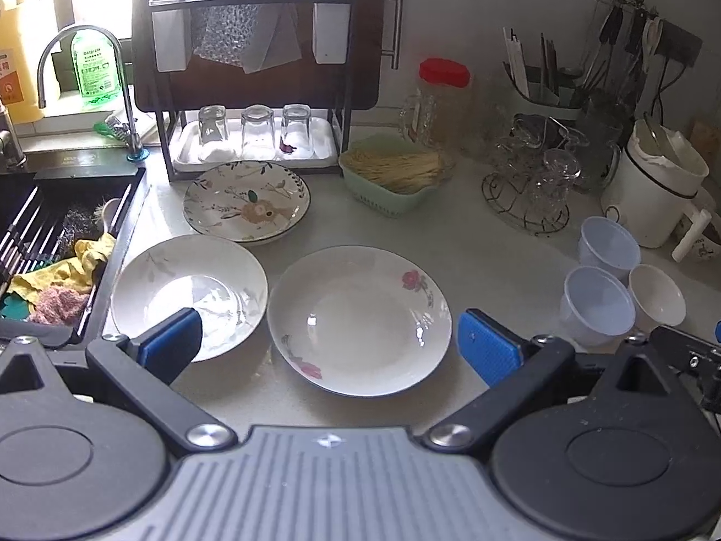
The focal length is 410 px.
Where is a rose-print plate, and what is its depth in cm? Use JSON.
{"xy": [360, 318], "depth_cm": 47.3}
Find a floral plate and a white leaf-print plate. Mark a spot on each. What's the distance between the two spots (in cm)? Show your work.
Floral plate: at (247, 202), depth ≈ 60.9 cm
White leaf-print plate: at (192, 293), depth ≈ 48.5 cm
Difference across the image ≈ 12.5 cm
Depth difference = 60.9 - 48.5 = 12.4 cm
Distance = √(difference across the image² + depth difference²) = √(12.5² + 12.4²) = 17.6 cm
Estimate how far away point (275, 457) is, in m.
0.055
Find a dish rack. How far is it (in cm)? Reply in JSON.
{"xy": [250, 92], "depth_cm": 65.4}
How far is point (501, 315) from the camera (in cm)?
49.0
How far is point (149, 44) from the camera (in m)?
0.519
